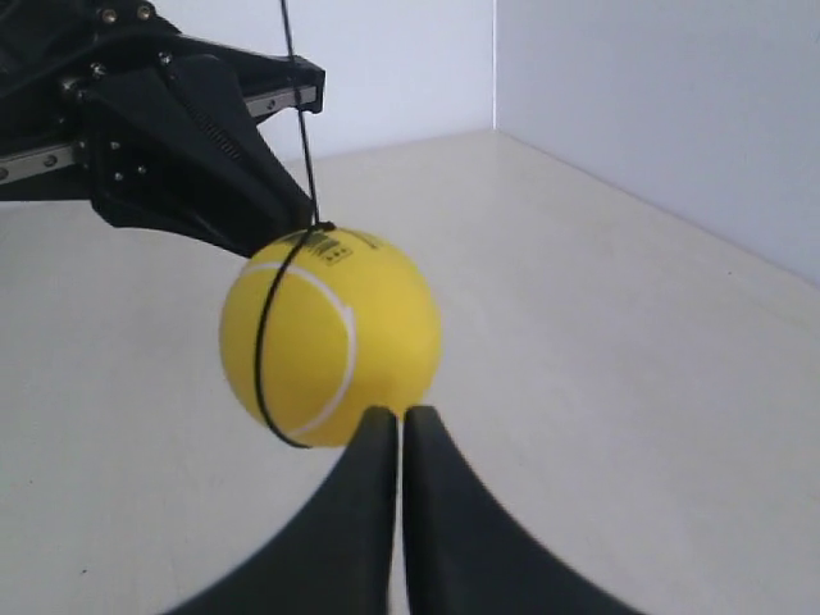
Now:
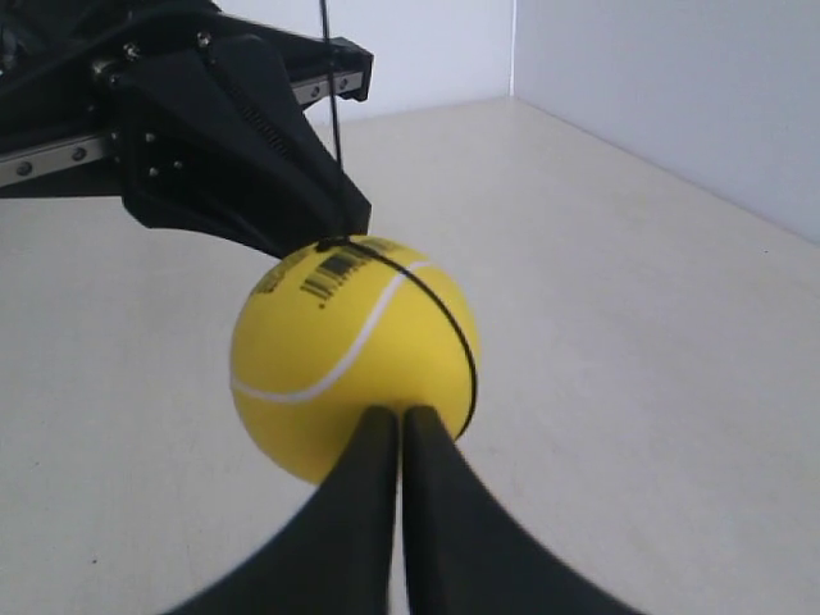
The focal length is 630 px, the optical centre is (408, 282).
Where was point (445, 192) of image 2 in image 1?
[429, 222]
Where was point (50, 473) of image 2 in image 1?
[44, 491]
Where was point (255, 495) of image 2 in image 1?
[240, 509]
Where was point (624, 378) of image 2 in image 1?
[594, 395]
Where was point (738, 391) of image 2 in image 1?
[701, 406]
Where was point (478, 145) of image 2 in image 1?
[462, 176]
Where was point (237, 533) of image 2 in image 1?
[222, 545]
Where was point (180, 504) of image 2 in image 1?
[168, 519]
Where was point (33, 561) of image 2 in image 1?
[28, 574]
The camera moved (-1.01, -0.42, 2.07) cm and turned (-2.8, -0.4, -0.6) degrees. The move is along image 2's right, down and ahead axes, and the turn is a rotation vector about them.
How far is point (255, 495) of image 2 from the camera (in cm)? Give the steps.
Match in image 1: (240, 509)
Lens distortion: small
With the camera's turn undone = (240, 509) rotated by (2.8, 0.4, 0.6) degrees = (245, 473)
Shift in y = 473 - 495 = -22 px
Pixels from centre = 473 - 282 = 191 px
Depth = (focal length × move down - pixels from centre × move ahead) / shift = (630 × (-0.42) - 191 × 2.07) / (-22) = (-264.6 - 395.37) / (-22) = -659.97 / (-22) = 30.0 cm
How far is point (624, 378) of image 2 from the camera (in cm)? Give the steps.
Match in image 1: (594, 395)
Lens distortion: small
With the camera's turn undone = (594, 395) rotated by (2.8, 0.4, 0.6) degrees = (596, 366)
Shift in x = 596 - 624 = -28 px
Pixels from centre = 596 - 408 = 188 px
Depth = (focal length × move right - pixels from centre × move ahead) / shift = (630 × (-1.01) - 188 × 2.07) / (-28) = (-636.3 - 389.16) / (-28) = -1025.46 / (-28) = 36.6 cm
